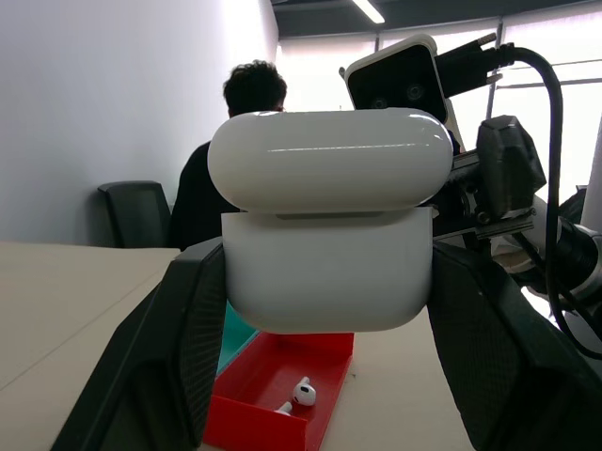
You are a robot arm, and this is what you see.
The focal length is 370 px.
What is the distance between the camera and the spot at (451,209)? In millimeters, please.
170 millimeters.
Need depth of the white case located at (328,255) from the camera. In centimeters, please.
8.5 centimeters.
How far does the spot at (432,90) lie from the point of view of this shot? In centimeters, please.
17.9 centimeters.
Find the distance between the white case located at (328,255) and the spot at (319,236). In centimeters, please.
0.5 centimeters.
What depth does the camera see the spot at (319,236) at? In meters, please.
0.086 meters.
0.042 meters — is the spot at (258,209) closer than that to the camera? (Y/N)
N.
